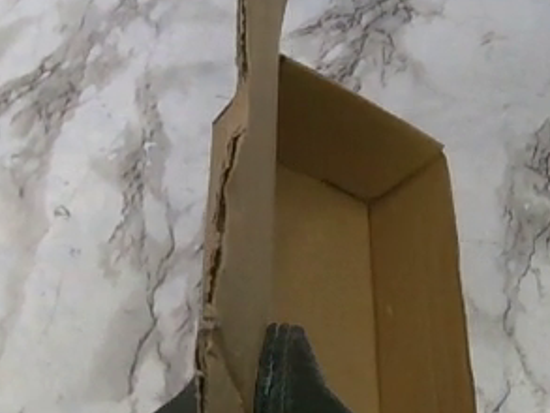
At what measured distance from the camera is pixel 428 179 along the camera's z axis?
32.5cm

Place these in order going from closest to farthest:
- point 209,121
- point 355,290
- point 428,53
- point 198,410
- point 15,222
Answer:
point 198,410
point 355,290
point 15,222
point 209,121
point 428,53

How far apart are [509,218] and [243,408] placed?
0.296 m

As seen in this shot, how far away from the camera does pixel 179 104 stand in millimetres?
408

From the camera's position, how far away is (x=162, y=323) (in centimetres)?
33.4

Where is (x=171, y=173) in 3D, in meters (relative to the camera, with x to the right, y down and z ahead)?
(-0.053, -0.016, 0.381)

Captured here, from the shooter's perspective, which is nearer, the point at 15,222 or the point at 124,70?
the point at 15,222

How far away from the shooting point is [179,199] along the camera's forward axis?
371 millimetres

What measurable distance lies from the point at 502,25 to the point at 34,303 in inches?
12.13

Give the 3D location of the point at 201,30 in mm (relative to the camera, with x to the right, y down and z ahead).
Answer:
(-43, -102, 439)

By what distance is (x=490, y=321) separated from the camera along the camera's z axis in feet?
1.094

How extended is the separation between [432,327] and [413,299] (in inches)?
0.67

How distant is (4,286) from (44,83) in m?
0.127

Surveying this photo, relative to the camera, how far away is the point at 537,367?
32.1 centimetres

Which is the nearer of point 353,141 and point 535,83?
point 353,141

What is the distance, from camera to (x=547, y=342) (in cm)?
32.7

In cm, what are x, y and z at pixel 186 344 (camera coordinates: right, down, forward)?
(-3.9, 6.2, 32.7)

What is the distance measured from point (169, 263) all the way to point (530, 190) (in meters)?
0.186

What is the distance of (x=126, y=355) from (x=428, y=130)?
19.7cm

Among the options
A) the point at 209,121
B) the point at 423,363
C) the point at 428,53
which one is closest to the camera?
the point at 423,363

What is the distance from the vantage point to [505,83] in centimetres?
41.6

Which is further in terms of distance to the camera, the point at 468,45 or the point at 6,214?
the point at 468,45

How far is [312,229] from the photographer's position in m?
0.324
